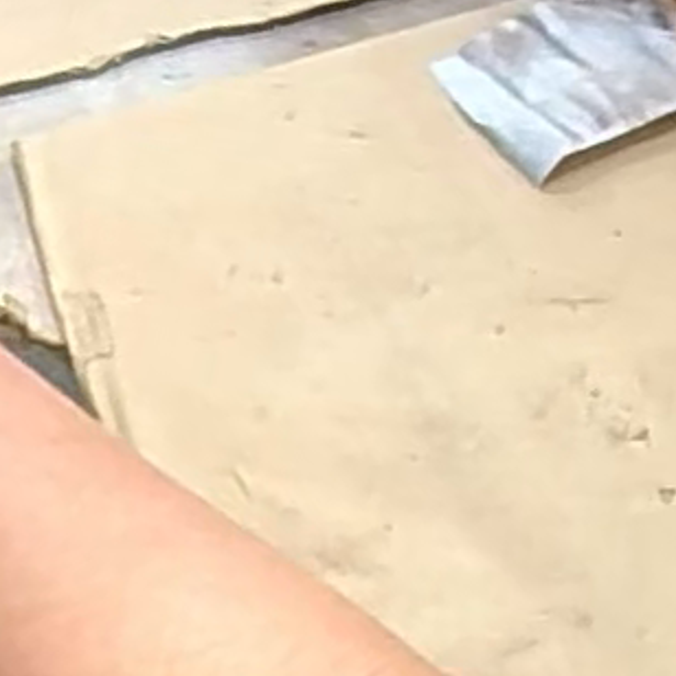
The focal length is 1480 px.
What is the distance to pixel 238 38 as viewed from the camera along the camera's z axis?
0.868m

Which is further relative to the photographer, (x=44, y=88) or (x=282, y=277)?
(x=44, y=88)

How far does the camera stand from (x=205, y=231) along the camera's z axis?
0.758 m

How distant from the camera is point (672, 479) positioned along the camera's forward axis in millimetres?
658

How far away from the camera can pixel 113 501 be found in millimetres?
251

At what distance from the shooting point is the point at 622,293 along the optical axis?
71.5 centimetres

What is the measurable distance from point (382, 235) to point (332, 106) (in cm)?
11.2

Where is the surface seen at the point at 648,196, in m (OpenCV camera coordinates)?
(0.158, -0.072, 0.753)

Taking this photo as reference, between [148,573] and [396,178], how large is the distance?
1.808ft

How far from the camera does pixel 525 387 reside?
0.679m

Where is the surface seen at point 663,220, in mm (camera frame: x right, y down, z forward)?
(163, -59, 739)

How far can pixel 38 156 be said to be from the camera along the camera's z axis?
2.669 ft

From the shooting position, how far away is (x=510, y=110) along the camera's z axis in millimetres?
791

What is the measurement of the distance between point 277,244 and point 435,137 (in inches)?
4.54

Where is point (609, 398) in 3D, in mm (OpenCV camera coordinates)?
(121, 26, 670)

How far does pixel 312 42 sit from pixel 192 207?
154 millimetres

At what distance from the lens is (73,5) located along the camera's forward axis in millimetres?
913

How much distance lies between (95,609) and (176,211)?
1.794 feet

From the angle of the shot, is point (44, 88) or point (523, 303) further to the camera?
point (44, 88)

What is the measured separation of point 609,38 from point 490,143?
9.5 centimetres

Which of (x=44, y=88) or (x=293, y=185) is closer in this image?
(x=293, y=185)
